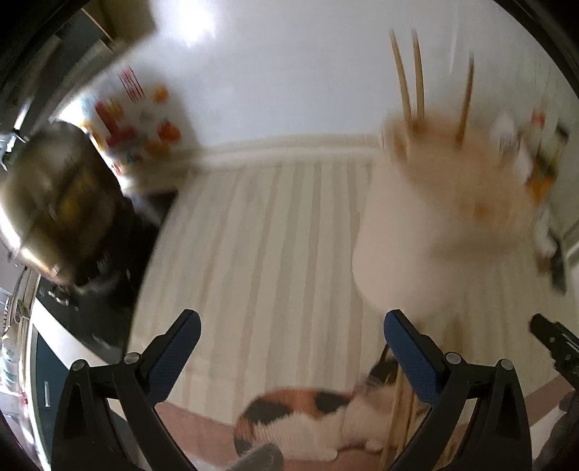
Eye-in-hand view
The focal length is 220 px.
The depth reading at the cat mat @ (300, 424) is 21.5 cm.
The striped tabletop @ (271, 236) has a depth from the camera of 35.4 cm.
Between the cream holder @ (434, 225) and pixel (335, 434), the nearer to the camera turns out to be the cream holder @ (434, 225).
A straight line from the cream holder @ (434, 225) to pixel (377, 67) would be 29.8 cm long.
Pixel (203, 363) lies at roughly 26.8 cm from the camera.
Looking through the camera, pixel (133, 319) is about 31.0 cm away.
